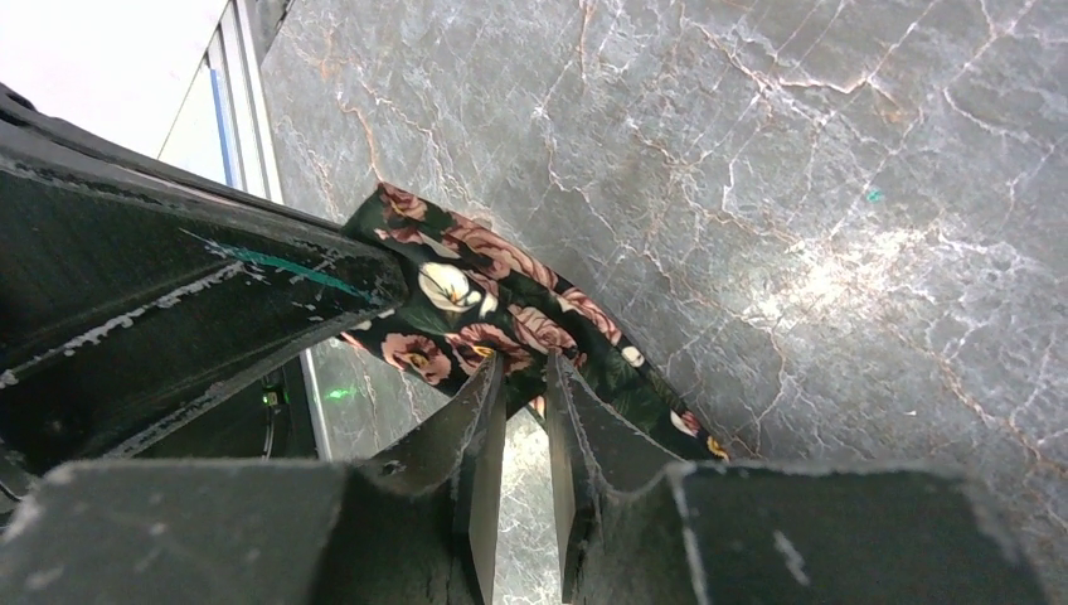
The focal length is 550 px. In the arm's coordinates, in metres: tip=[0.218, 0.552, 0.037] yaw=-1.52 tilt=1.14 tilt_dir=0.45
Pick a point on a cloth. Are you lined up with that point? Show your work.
Cloth: at (491, 303)
Spot straight below the gripper: (525, 365)
Error right in the picture ≈ 0.004 m
Error up in the picture ≈ 0.016 m
Picture right, in the arm's axes = (cos(yaw), sin(yaw)) = (cos(-1.52), sin(-1.52)) = (0.051, -0.999)
Picture up, in the arm's axes = (-sin(yaw), cos(yaw)) = (0.999, 0.051)
Move = error right · picture right + error up · picture up = 0.004 · (0.051, -0.999) + 0.016 · (0.999, 0.051) = (0.016, -0.003) m
Goal = tip + move = (0.218, 0.552) + (0.016, -0.003) = (0.234, 0.549) m
Length of the move = √(0.016² + (-0.003)²) = 0.016 m
Lined up (within 0.02 m)? 0.016 < 0.02, so yes
